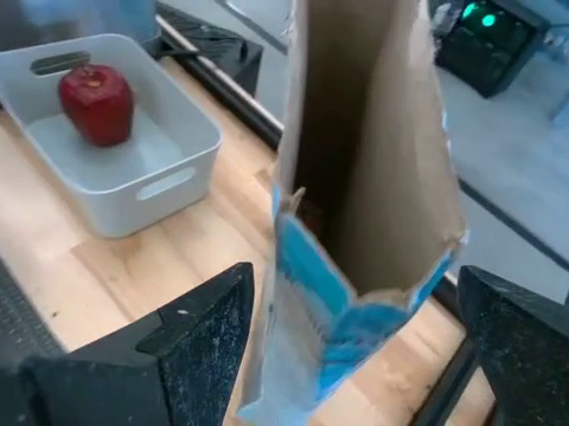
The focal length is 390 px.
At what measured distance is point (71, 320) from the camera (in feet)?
1.067

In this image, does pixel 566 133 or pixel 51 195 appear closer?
pixel 51 195

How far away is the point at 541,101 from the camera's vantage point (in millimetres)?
2611

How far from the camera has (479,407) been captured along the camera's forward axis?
327 millimetres

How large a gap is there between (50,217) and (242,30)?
89.75 inches

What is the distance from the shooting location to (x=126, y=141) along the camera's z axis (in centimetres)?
44.5

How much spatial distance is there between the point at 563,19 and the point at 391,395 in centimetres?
269.9

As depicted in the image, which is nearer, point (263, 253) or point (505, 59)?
point (263, 253)

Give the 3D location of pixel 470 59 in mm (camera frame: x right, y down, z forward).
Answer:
(1252, -1036, 2458)

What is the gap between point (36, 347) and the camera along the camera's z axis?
0.308m

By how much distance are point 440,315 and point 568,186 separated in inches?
88.67

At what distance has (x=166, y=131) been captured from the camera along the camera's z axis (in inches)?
17.95

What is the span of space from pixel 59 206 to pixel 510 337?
0.404 m

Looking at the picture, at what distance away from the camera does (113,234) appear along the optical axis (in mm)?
369

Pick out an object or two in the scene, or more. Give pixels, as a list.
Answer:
- open-topped blue cardboard cereal box (365, 178)

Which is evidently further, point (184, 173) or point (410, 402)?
point (184, 173)

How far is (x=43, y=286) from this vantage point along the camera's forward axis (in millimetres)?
337

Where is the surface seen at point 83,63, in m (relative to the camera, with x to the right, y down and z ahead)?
(-0.211, -0.159, 0.426)
